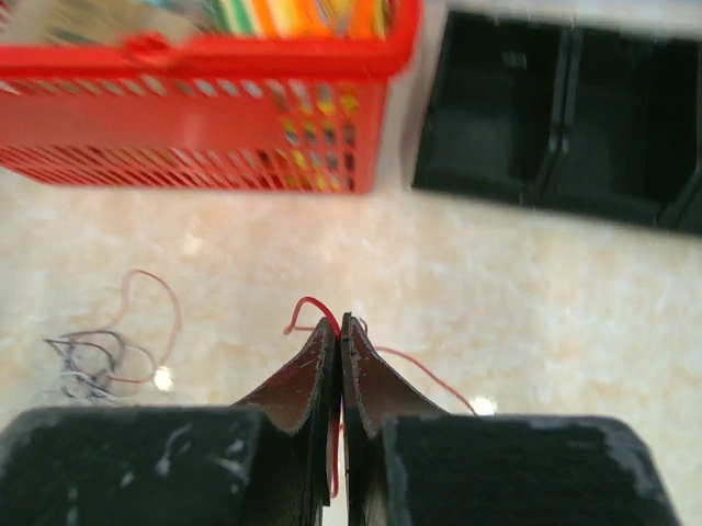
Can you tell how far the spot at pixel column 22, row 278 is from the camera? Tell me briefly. The distance between the lens and the spot at pixel column 22, row 278 is 0.460 meters.
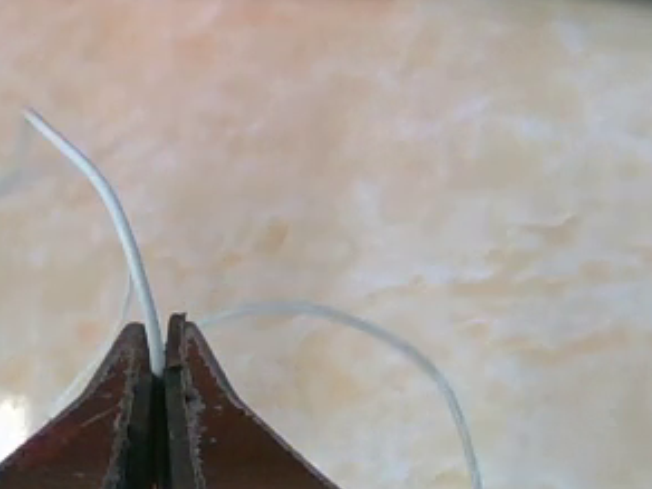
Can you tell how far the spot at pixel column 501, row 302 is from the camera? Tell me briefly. The distance between the lens and the spot at pixel column 501, row 302 is 0.439 meters.
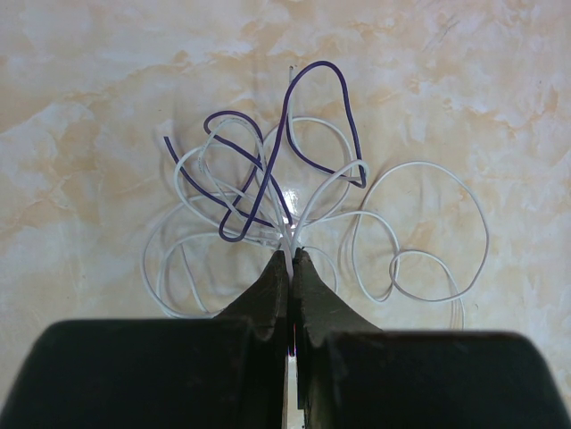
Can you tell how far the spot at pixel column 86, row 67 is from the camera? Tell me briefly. The distance between the lens and the spot at pixel column 86, row 67 is 0.148 meters.
